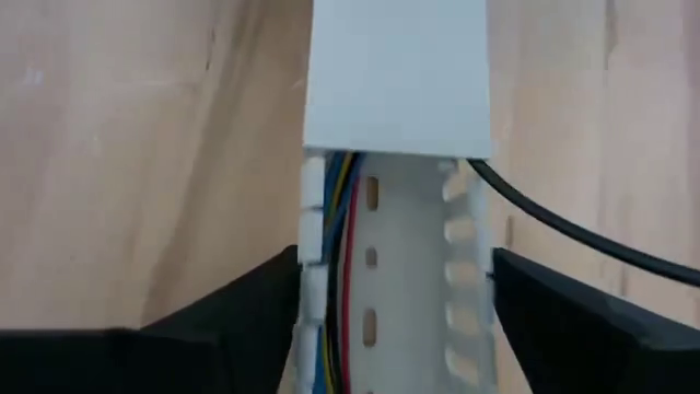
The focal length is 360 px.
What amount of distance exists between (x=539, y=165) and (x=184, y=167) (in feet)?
0.508

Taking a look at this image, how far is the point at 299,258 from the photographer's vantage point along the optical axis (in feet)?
0.295

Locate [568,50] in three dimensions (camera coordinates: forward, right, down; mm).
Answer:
(178, 109, -76)

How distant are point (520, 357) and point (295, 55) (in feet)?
0.448

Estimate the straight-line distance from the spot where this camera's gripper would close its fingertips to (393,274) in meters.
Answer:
0.016

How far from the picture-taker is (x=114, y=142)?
13.3cm

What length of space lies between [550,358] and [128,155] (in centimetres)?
14.7

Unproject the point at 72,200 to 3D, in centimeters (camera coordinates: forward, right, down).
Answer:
(12.7, -10.2, 0.0)

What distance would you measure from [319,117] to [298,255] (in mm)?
37

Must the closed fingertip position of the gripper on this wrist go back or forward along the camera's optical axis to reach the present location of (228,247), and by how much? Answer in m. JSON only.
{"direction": "forward", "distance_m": 0.024}

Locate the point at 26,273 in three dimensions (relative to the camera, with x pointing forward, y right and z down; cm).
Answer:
(12.1, -11.3, 2.5)

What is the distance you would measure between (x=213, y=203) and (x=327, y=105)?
6.8 centimetres

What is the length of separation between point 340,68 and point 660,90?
0.619 ft

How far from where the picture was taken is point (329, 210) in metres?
0.111

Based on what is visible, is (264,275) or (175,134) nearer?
(264,275)

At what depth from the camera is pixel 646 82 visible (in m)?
0.184

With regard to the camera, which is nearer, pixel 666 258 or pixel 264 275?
pixel 264 275

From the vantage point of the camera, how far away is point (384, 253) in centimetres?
12.5

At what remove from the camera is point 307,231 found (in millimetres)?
89

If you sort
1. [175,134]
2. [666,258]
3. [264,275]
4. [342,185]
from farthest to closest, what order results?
[666,258] → [175,134] → [342,185] → [264,275]

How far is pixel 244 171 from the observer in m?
0.140

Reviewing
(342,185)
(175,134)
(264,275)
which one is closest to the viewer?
(264,275)

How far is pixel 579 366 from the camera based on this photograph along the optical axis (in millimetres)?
60

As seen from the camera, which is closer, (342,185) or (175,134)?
(342,185)

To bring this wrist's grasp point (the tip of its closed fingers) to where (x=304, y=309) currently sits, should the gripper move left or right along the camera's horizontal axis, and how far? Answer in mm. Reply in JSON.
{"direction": "left", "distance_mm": 22}

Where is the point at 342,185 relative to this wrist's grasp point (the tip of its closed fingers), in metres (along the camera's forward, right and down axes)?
(0.004, -0.013, -0.024)

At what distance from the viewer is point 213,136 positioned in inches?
5.51
